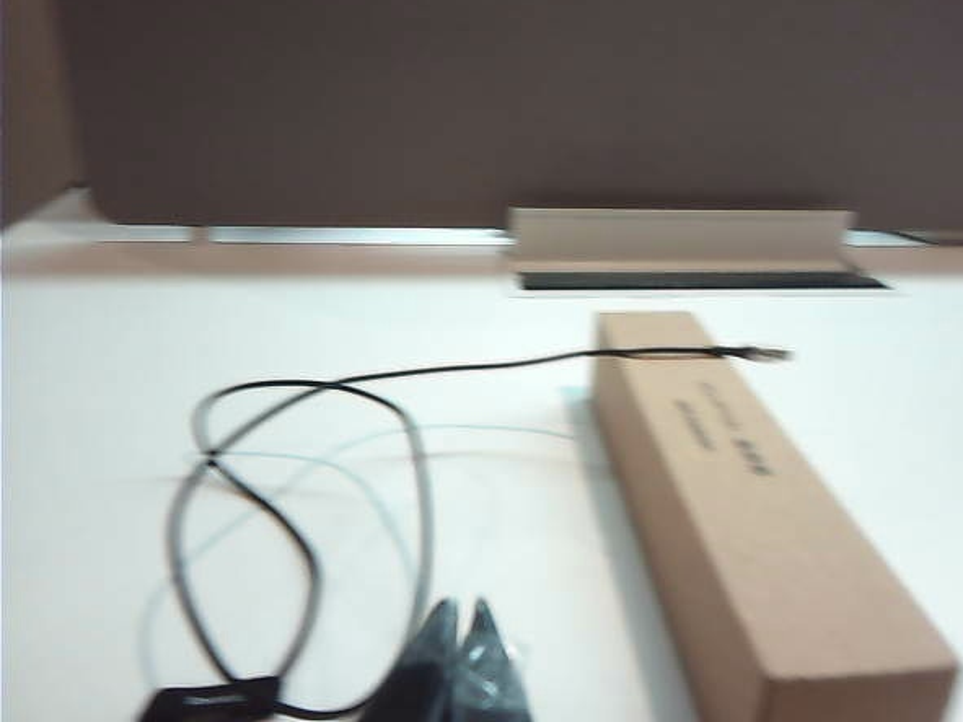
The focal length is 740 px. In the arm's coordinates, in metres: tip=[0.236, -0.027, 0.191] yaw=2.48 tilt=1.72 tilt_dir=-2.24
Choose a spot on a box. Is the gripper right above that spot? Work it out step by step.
Box: pixel (750, 510)
Going straight down, the gripper lands: below the picture
Gap right in the picture ≈ 0.099 m
Gap up in the picture ≈ 0.179 m
Picture right, in the arm's axes = (cos(yaw), sin(yaw)) = (cos(2.48), sin(2.48)) = (-0.789, 0.614)
Picture up, in the arm's axes = (-sin(yaw), cos(yaw)) = (-0.614, -0.789)
Move = gap right × picture right + gap up × picture up = 0.099 × (-0.789, 0.614) + 0.179 × (-0.614, -0.789) = (-0.188, -0.080) m
Goal = tip + move = (0.236, -0.027) + (-0.188, -0.080) = (0.048, -0.107) m
Length of the move = √((-0.188)² + (-0.080)²) = 0.204 m
Lined up (within 0.02 m)? 0.204 ≥ 0.02, so no
